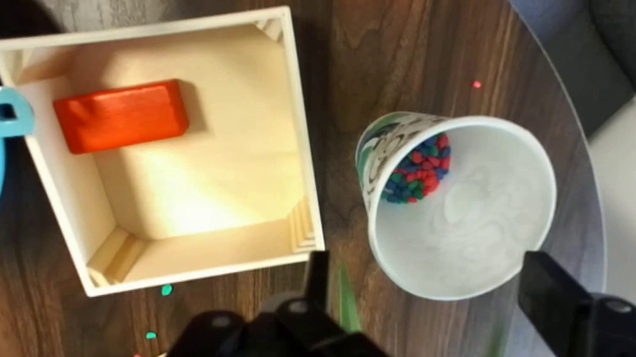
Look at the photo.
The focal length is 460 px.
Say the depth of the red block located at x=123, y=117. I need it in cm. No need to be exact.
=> Close to 25 cm.
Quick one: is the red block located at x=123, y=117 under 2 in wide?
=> yes
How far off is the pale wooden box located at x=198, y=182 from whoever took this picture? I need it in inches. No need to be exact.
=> 12 in or so.
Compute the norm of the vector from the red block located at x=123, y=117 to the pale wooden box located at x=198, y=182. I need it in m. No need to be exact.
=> About 0.06 m, straight-line.
